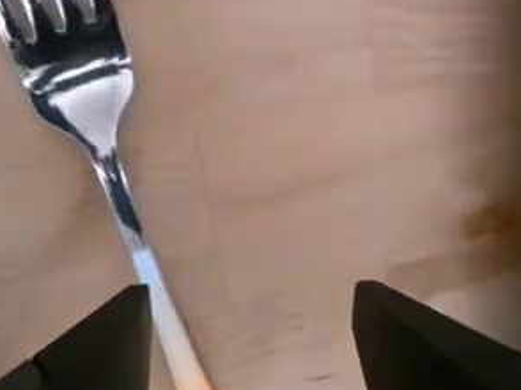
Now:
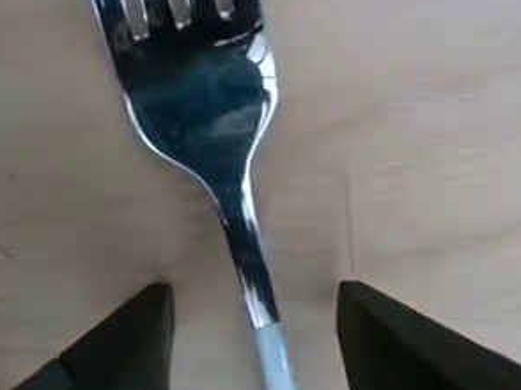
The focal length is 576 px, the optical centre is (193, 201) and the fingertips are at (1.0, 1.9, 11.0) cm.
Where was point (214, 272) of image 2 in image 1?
[102, 215]
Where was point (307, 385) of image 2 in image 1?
[183, 308]
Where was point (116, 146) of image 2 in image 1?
[23, 121]
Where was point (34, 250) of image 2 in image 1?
out of view
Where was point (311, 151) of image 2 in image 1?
[170, 120]
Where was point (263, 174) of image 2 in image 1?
[131, 139]
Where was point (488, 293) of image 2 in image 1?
[327, 226]
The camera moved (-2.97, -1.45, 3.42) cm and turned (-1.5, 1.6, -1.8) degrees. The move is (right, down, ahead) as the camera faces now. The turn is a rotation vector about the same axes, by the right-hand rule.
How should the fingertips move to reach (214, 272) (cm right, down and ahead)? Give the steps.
In image 1: (102, 215)
Lens distortion: small
Corrected for the turn = (102, 215) rotated by (1.5, -1.6, 1.8) degrees = (85, 197)
Parallax in x = 85 - 214 = -129 px
Pixels from centre = 85 - 193 = -108 px
Depth = (focal length * move right - pixels from centre * move ahead) / parallax = (576 * (-2.97) - (-108) * 3.42) / (-129) = (-1710.72 - (-369.36)) / (-129) = -1341.36 / (-129) = 10.4 cm
Right of the camera = (x - centre x) * depth / focal length = (214 - 193) * 10.4 / 576 = 0.4 cm
Down from the camera = (y - centre y) * depth / focal length = (272 - 201) * 10.4 / 576 = 1.3 cm
Offset = (right, down, depth) - fingertips = (0.4, 1.3, 10.4) - (1.0, 1.9, 11.0) = (-0.6, -0.6, -0.6) cm
Between the fingers? yes
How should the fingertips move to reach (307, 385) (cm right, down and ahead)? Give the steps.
In image 1: (183, 308)
Lens distortion: small
Corrected for the turn = (183, 308) rotated by (1.5, -1.6, 1.8) degrees = (164, 292)
Parallax in x = 164 - 307 = -143 px
Pixels from centre = 164 - 193 = -29 px
Depth = (focal length * move right - pixels from centre * move ahead) / parallax = (576 * (-2.97) - (-29) * 3.42) / (-143) = (-1710.72 - (-99.18)) / (-143) = -1611.54 / (-143) = 11.3 cm
Right of the camera = (x - centre x) * depth / focal length = (307 - 193) * 11.3 / 576 = 2.2 cm
Down from the camera = (y - centre y) * depth / focal length = (385 - 201) * 11.3 / 576 = 3.6 cm
Offset = (right, down, depth) - fingertips = (2.2, 3.6, 11.3) - (1.0, 1.9, 11.0) = (1.2, 1.7, 0.3) cm
Between the fingers? maybe
